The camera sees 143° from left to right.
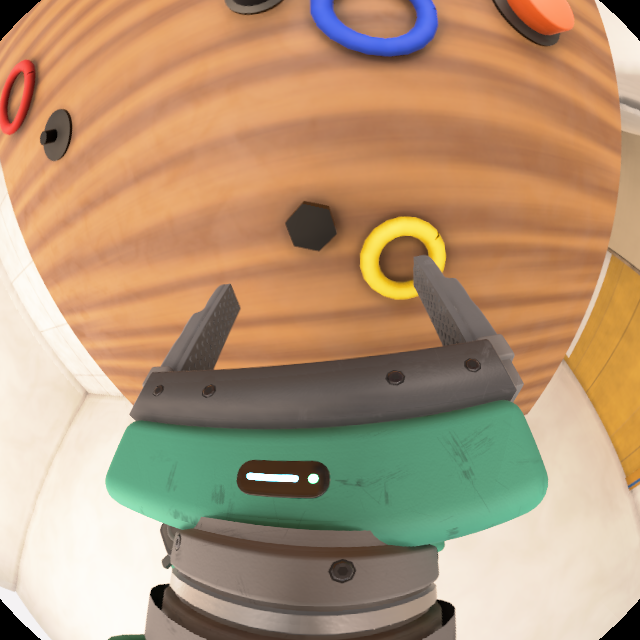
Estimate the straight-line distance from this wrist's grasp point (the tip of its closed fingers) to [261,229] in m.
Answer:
0.085

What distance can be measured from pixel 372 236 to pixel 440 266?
2.51 inches

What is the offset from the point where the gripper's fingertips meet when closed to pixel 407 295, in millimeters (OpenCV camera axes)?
(75, 1, 62)

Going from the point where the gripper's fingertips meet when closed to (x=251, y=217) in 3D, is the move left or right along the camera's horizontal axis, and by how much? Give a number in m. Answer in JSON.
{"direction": "left", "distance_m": 0.056}

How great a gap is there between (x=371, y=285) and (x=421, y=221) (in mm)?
68

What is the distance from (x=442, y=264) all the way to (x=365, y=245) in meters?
0.068

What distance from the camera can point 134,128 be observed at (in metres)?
0.133

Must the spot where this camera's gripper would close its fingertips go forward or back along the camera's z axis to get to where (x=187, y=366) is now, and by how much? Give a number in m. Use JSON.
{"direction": "back", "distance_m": 0.051}

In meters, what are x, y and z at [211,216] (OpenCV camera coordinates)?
(-0.091, -0.087, 0.190)

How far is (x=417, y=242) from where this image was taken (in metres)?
0.199

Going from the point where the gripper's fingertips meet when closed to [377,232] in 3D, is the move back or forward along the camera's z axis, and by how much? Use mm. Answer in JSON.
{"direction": "forward", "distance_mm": 32}

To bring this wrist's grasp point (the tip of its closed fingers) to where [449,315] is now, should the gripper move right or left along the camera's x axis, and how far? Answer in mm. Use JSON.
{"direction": "right", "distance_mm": 51}

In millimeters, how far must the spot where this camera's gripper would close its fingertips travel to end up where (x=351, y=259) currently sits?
72

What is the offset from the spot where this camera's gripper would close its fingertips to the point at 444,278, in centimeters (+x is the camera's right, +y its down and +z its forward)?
(5.9, 0.2, -3.9)

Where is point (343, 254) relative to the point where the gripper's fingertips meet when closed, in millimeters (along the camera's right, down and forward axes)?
(19, -33, 59)

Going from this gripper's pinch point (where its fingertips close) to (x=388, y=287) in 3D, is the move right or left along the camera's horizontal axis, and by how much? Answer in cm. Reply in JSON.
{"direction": "right", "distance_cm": 5.7}

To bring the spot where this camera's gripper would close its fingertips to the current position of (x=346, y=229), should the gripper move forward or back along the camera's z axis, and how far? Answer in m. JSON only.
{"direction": "forward", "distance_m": 0.045}

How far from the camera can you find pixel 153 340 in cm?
28.2

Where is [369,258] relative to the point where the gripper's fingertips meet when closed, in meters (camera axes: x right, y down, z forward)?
(0.038, -0.026, 0.043)

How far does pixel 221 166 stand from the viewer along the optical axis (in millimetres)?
164
